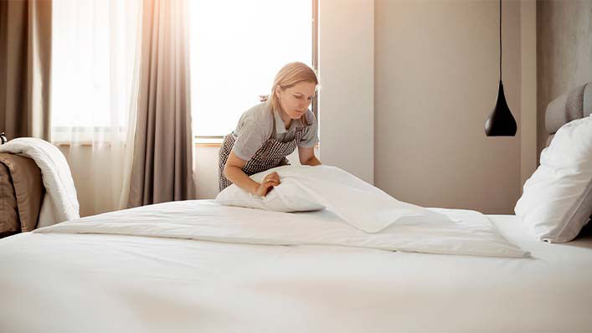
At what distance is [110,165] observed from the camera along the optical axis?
3.68 metres

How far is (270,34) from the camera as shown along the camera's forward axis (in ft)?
11.9

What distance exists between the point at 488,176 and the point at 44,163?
9.54 feet

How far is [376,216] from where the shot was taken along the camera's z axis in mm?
1148

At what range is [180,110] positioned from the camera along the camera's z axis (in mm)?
3537

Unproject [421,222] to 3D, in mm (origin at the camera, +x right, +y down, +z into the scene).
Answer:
(332, 149, 1210)

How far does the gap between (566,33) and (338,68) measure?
1425 millimetres

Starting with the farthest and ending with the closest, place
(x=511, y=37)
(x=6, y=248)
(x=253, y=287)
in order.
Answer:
(x=511, y=37)
(x=6, y=248)
(x=253, y=287)

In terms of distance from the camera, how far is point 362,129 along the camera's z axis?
10.9ft

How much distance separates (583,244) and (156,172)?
2.98m

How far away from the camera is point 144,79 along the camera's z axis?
11.5 feet

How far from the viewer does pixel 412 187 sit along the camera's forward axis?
11.1 ft

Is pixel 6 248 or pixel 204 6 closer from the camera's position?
pixel 6 248

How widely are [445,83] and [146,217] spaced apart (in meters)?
2.66

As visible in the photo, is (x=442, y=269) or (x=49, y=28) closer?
(x=442, y=269)

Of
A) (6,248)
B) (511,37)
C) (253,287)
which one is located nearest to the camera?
(253,287)

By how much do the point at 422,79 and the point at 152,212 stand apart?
2.52m

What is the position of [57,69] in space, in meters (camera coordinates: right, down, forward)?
(-1.92, -0.78, 3.68)

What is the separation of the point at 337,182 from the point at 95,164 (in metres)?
2.86

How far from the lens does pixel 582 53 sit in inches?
90.9

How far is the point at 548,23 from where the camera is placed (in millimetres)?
2891

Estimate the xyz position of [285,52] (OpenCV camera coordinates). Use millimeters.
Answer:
(-86, -905, 3623)
